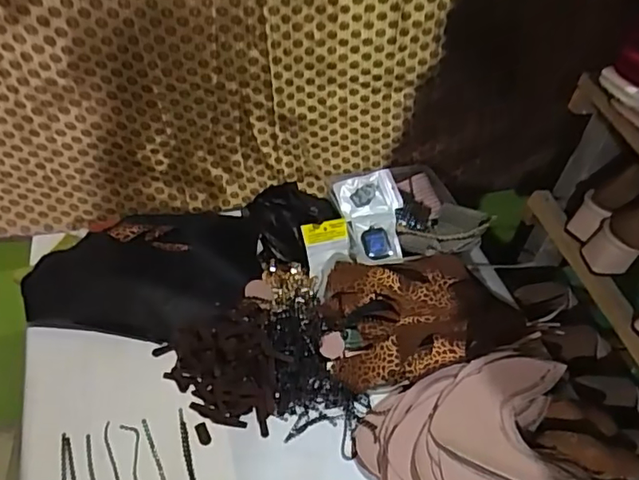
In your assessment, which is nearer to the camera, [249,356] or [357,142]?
[249,356]

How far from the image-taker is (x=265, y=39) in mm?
810

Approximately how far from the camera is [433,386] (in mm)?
697

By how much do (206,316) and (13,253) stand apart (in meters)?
0.514

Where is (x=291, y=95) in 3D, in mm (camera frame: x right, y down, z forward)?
(-46, -233, 893)

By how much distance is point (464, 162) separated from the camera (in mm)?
1093

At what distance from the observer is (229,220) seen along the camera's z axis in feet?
2.799

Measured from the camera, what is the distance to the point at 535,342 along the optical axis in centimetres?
79.4

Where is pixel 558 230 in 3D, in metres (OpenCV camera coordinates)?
(0.358, -0.015, 0.828)

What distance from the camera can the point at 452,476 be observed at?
608 millimetres

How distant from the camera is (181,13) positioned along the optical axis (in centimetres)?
76.9

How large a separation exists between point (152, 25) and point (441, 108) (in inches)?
19.24

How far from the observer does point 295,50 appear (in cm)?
83.6

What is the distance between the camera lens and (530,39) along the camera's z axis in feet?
2.969

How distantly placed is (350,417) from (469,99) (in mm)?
581

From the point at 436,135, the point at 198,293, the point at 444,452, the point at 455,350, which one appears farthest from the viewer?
the point at 436,135

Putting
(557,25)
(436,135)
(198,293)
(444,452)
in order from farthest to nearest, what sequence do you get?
(436,135) → (557,25) → (198,293) → (444,452)

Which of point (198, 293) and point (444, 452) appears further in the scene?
point (198, 293)

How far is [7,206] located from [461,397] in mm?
787

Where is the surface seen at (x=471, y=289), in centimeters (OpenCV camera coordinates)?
(21.3, 6.9, 77.9)

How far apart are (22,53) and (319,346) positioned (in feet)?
1.854

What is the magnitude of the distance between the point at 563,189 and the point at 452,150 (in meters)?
0.232
